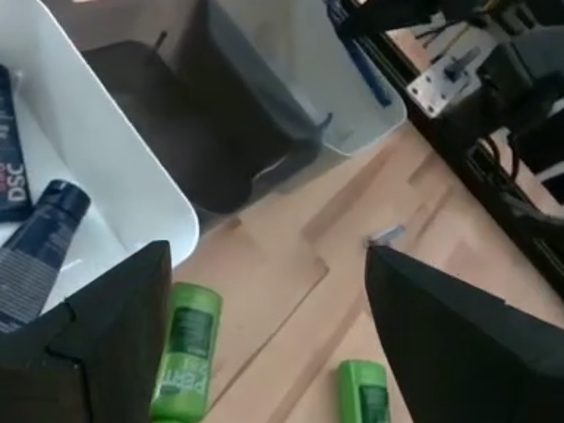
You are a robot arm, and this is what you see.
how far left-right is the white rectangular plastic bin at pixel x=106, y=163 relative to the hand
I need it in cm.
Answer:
8.7 cm to the left.
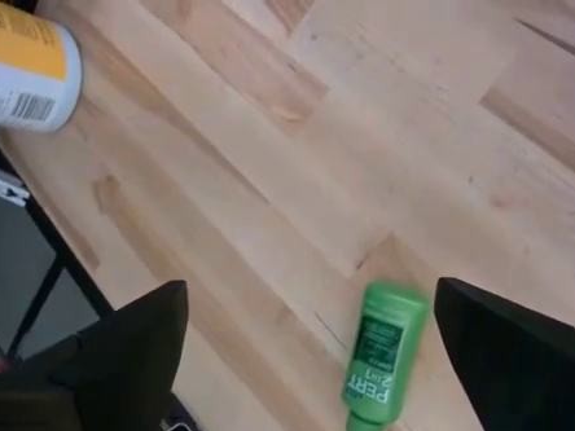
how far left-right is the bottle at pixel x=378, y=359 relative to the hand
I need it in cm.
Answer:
4.7 cm to the right.
